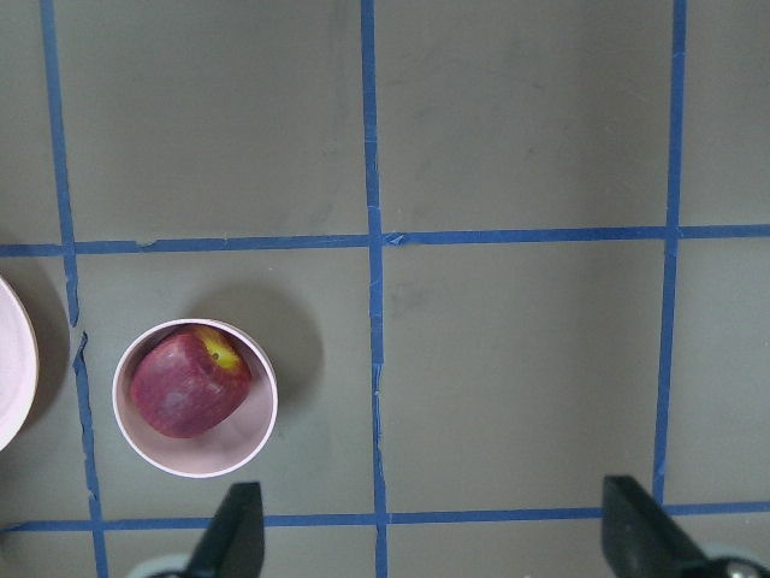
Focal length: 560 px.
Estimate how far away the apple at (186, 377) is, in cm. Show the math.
Real size ≈ 7.5 cm
Edges: (162, 341), (217, 424)
Size in pixels = √((217 - 162)² + (424 - 341)²) = 100 px
Depth = focal length · real size / size in pixels = 560 · 7.5 / 100 = 42.0 cm
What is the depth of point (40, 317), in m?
0.454
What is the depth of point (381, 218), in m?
0.444
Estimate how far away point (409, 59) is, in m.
0.426
